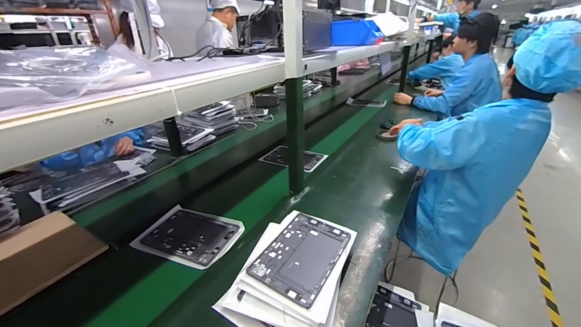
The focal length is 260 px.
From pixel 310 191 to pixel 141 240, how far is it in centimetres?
56.3

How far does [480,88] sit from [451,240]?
119.1 centimetres

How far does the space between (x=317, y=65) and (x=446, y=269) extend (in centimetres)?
105.4

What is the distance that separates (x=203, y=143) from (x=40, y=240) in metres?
0.72

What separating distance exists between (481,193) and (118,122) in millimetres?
1109

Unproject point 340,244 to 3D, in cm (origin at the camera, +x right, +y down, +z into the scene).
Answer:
(13.0, 21.1, 68.3)

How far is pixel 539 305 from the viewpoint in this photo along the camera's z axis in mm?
1294

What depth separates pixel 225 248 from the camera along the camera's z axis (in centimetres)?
73.3

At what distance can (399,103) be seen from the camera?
2.04m

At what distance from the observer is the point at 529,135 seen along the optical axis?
2.825ft

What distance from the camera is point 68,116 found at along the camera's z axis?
358mm

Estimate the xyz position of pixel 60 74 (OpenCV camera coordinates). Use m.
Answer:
(-0.351, -0.135, 0.400)

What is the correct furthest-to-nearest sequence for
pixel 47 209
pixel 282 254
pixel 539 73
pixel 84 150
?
pixel 84 150, pixel 47 209, pixel 539 73, pixel 282 254

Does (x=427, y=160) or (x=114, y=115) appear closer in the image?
(x=114, y=115)

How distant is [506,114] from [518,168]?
0.713 ft

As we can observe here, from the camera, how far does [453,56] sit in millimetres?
2209

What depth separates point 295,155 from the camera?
0.87 m

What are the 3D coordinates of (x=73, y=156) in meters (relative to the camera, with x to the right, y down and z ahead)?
(-0.970, -0.030, 1.172)

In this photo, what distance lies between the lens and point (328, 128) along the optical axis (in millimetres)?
1667

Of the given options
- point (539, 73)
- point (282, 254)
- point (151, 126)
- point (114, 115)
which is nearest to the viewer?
point (114, 115)

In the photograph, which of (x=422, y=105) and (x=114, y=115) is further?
(x=422, y=105)

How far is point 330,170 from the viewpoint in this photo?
1138 millimetres

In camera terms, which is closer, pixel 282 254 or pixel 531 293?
pixel 282 254
